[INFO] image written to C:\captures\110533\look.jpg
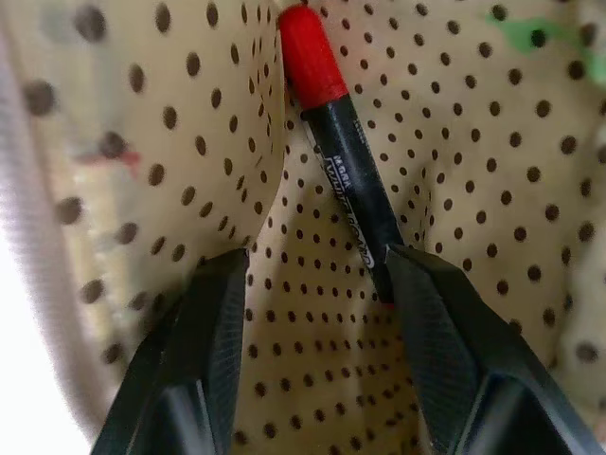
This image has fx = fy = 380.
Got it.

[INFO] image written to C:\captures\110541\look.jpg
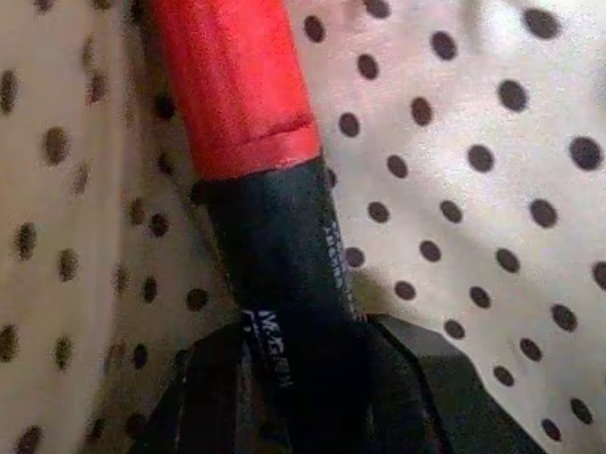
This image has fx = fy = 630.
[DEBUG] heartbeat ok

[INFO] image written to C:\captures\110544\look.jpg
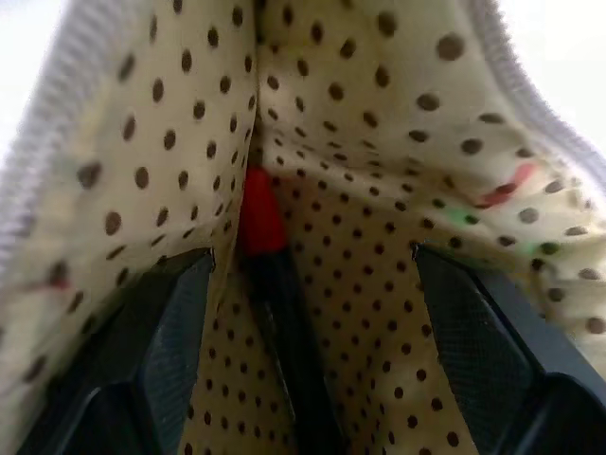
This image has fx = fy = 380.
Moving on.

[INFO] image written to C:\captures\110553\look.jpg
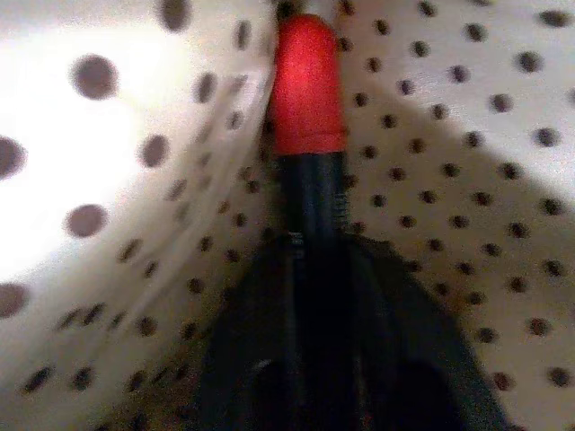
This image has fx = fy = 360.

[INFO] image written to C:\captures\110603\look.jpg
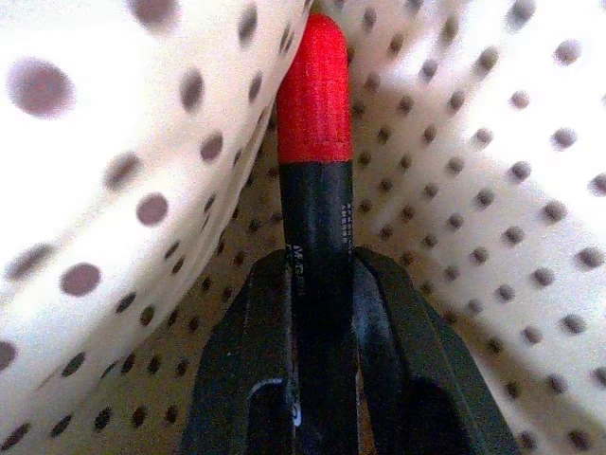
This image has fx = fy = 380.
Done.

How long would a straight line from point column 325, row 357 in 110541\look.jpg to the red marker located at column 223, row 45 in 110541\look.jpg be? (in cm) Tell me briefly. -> It's about 4.6cm.
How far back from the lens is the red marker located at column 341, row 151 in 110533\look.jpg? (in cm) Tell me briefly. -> That's 12.2cm.
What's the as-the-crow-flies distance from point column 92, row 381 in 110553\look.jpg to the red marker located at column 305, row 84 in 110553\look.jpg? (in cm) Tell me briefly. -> Approximately 7.9cm.
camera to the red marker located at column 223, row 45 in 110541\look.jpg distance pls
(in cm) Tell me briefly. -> The red marker located at column 223, row 45 in 110541\look.jpg sits about 8.2cm away.
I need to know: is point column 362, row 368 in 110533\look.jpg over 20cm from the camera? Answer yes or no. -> no
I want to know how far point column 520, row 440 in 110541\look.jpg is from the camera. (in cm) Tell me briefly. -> I'd say 7.2cm.
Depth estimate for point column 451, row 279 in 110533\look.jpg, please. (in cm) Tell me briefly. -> Point column 451, row 279 in 110533\look.jpg sits about 7.5cm away.
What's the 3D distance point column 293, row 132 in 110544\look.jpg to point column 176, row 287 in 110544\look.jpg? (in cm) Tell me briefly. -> Roughly 6.0cm in a straight line.
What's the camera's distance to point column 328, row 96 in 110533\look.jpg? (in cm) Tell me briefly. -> The depth is 11.6cm.
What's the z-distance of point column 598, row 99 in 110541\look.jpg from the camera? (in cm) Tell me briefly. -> About 8.5cm.
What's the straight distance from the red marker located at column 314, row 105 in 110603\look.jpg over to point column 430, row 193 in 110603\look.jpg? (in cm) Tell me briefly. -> It's about 4.2cm.
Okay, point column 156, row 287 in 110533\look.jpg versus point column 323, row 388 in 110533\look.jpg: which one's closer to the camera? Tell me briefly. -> Point column 156, row 287 in 110533\look.jpg is nearer.
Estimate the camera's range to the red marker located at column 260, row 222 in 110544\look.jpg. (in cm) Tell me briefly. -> Roughly 13.3cm.
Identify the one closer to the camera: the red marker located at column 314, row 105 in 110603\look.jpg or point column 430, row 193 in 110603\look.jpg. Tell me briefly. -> It looks like the red marker located at column 314, row 105 in 110603\look.jpg is nearer.
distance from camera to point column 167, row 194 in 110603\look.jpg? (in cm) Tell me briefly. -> Point column 167, row 194 in 110603\look.jpg sits about 7.0cm away.
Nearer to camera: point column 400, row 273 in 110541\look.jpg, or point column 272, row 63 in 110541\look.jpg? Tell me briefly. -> Point column 272, row 63 in 110541\look.jpg is in front.
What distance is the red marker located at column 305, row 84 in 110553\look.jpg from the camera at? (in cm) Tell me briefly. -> The camera is 8.2cm from the red marker located at column 305, row 84 in 110553\look.jpg.
